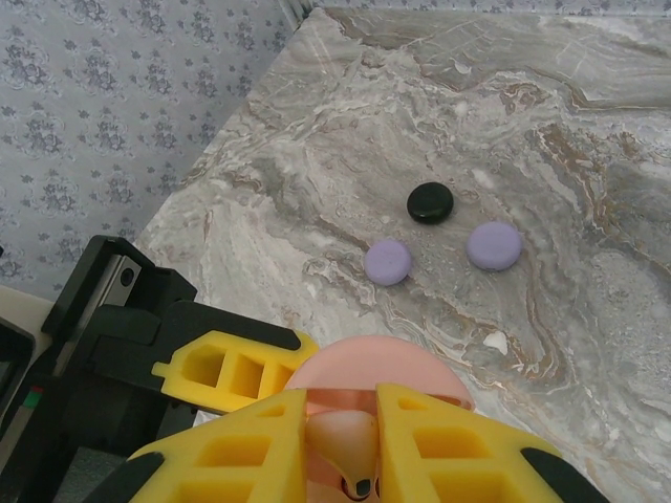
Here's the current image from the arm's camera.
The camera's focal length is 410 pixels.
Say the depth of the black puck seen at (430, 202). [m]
The black puck seen at (430, 202) sits about 0.434 metres away.

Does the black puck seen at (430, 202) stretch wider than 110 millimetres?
no

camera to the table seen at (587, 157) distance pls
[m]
The table seen at (587, 157) sits about 0.409 metres away.

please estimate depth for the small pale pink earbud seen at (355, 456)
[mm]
87 millimetres from the camera.

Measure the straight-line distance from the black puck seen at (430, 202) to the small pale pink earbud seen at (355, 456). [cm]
About 37.2 centimetres, straight-line.

